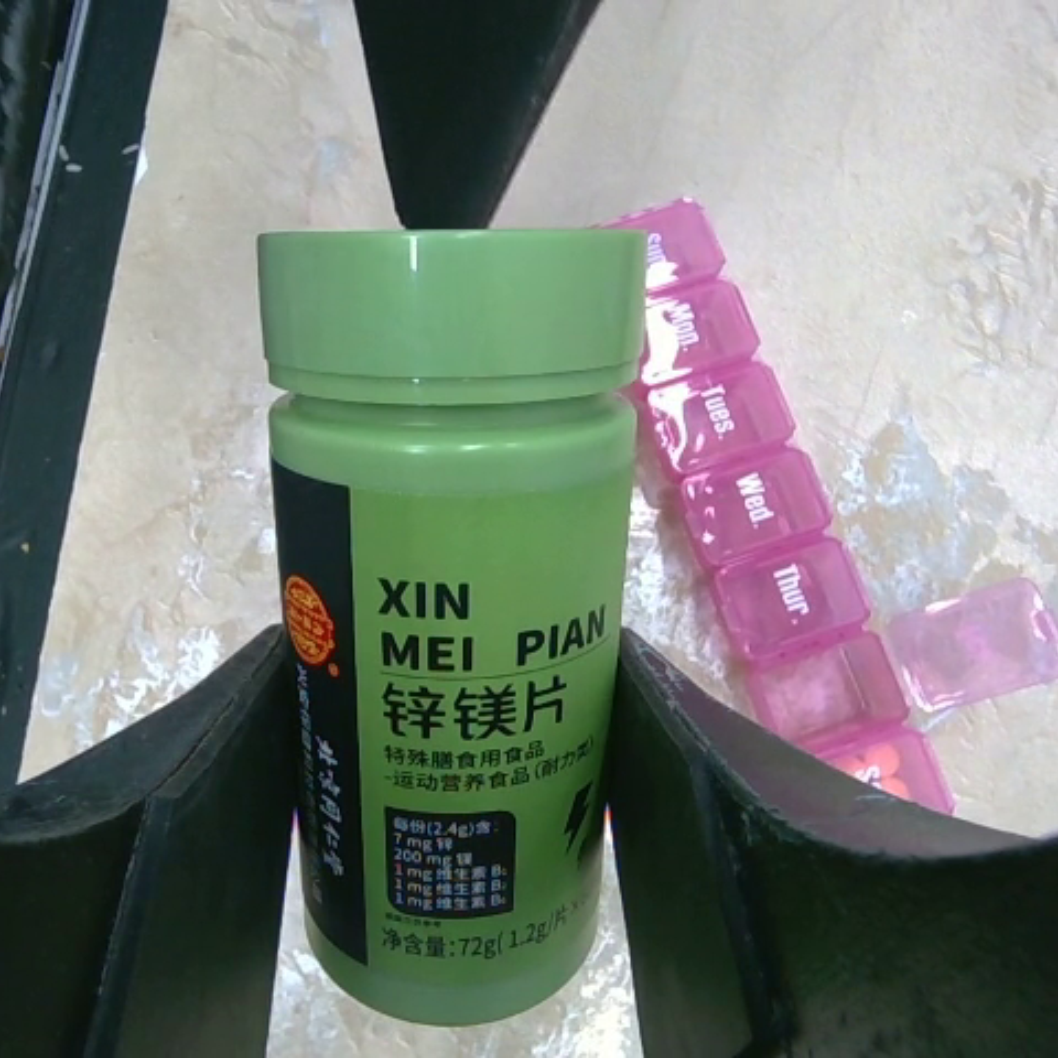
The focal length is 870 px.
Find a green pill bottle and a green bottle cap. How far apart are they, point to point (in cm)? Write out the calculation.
Green pill bottle: at (452, 430), depth ~ 9.6 cm
Green bottle cap: at (380, 318), depth ~ 9.1 cm
Offset in the image plane ~ 1.4 cm
Depth offset = 9.6 - 9.1 = 0.5 cm
Distance = sqrt(offset in the image plane**2 + depth offset**2) = sqrt(1.4**2 + 0.5**2) = 1.5 cm
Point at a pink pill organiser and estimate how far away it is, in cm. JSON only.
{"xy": [825, 682], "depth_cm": 25.6}
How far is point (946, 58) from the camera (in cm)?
30.3
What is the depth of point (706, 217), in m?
0.270
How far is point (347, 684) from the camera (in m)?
0.109
